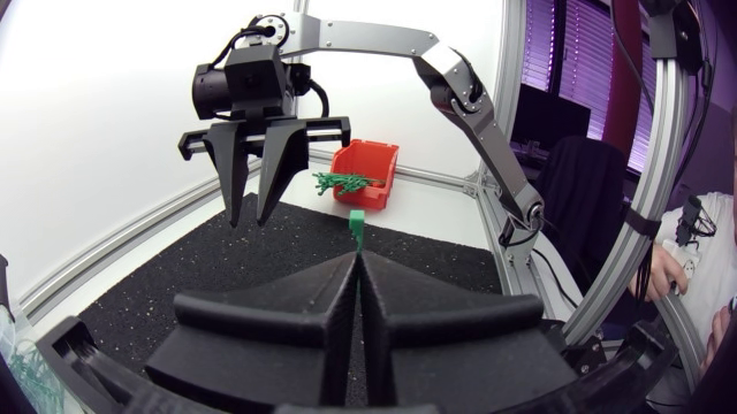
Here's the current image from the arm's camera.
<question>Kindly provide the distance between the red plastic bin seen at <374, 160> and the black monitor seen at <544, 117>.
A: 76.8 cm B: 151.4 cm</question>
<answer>B</answer>
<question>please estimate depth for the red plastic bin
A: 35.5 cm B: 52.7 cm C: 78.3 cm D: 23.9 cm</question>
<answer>C</answer>
